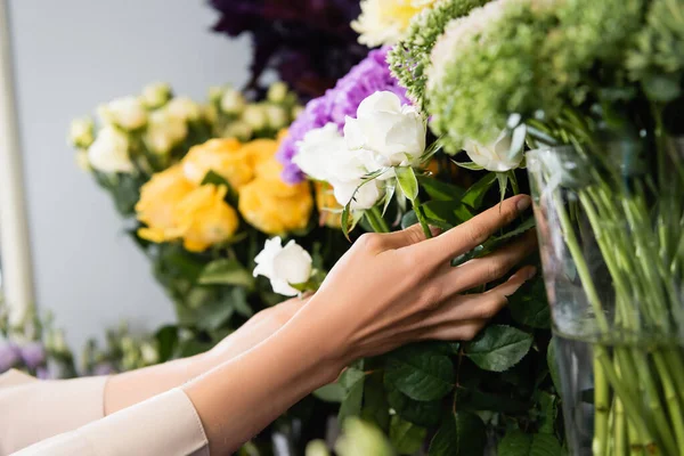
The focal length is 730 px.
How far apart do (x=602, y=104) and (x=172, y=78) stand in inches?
37.7

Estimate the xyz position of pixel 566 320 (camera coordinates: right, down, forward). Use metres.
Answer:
(0.11, 0.05, 0.37)

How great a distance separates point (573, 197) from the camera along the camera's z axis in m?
0.34

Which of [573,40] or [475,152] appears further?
[475,152]

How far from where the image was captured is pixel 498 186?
52 centimetres

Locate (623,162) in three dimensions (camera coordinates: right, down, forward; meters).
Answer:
(0.12, -0.03, 0.32)

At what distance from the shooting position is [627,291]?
0.33m

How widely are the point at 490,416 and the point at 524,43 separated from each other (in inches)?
13.9

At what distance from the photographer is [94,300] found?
124cm

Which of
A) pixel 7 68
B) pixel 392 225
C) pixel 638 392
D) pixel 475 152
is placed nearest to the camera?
pixel 638 392

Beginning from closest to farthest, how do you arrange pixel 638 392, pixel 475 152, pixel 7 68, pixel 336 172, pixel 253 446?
pixel 638 392, pixel 475 152, pixel 336 172, pixel 253 446, pixel 7 68

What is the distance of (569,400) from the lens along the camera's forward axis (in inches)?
14.9

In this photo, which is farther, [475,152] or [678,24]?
[475,152]

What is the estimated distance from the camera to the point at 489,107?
29 cm

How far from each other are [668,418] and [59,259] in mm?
1117

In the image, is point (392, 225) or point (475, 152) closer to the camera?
point (475, 152)

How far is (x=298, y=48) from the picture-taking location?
926 mm

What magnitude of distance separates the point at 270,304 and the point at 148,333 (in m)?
0.43

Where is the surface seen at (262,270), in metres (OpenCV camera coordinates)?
(-0.06, 0.03, 0.55)

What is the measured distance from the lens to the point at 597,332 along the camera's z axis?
345 mm

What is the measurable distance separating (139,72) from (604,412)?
1.00m

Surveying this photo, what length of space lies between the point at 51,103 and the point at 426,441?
87 cm

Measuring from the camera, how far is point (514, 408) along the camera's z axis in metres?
0.52
